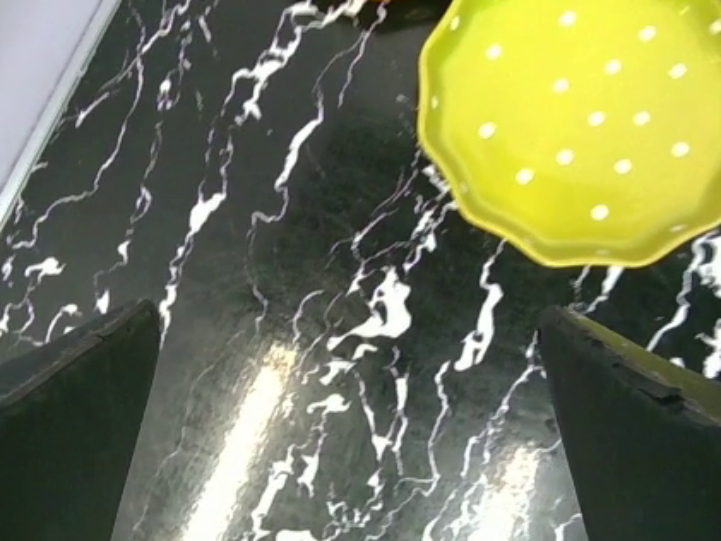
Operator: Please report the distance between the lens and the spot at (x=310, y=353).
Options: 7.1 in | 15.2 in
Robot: 15.2 in
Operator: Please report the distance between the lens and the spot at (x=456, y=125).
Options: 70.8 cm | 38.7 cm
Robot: 38.7 cm
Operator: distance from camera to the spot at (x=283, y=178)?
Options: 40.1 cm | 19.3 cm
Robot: 40.1 cm
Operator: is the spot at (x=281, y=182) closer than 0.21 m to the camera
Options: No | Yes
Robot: No
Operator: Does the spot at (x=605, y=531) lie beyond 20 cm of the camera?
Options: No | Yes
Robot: No
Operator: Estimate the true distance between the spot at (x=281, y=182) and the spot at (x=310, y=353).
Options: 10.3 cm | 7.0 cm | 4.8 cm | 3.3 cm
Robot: 10.3 cm
